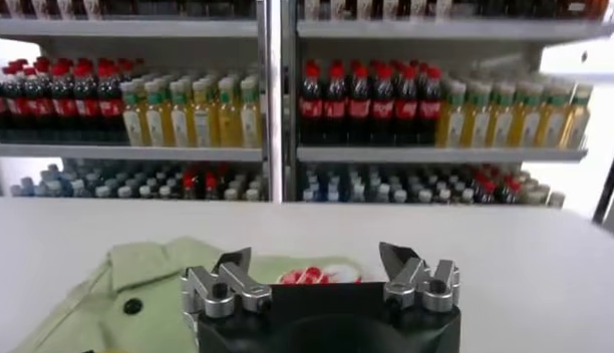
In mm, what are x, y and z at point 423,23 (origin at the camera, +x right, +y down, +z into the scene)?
(321, -419, 913)

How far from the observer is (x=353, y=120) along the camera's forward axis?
1016 mm

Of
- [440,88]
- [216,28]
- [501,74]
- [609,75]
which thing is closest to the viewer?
[216,28]

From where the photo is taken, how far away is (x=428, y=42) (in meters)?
1.235

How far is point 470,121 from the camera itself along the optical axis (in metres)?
0.999

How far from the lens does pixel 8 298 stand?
0.321m

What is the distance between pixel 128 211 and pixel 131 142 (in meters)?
0.657

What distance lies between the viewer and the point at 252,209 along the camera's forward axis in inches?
19.46

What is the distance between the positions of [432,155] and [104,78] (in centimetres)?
101.6

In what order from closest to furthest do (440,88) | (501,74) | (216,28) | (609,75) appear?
1. (216,28)
2. (440,88)
3. (501,74)
4. (609,75)

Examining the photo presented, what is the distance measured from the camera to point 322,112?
1.012 metres

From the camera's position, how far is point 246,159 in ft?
3.393

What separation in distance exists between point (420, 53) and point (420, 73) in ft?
0.944

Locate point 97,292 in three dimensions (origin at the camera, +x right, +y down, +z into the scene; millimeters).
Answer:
(-175, 97, 276)

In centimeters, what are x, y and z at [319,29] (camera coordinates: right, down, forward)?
(3.4, -40.3, 91.9)

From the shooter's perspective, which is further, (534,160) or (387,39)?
(387,39)

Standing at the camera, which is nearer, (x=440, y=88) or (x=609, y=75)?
(x=440, y=88)

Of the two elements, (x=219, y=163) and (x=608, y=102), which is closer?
(x=219, y=163)

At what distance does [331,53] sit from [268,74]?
0.477 meters

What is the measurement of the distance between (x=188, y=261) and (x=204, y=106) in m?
0.781

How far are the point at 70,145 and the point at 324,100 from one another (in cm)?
80.5

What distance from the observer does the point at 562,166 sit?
5.111ft

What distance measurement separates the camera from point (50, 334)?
24.1 cm
